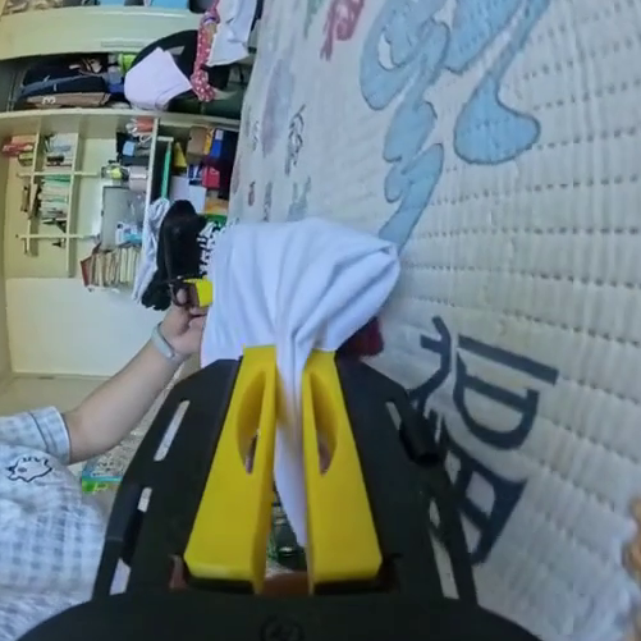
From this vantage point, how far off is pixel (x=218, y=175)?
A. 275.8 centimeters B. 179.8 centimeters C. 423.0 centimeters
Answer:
A
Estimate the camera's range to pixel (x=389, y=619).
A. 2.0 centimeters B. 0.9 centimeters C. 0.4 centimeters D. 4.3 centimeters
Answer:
D
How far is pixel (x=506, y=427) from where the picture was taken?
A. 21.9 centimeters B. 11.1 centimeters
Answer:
B
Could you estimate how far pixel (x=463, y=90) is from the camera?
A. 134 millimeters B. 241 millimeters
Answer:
A
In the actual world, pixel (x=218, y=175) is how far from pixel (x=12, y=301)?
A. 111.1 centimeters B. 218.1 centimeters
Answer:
B
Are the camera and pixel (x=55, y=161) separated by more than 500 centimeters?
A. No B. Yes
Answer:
A
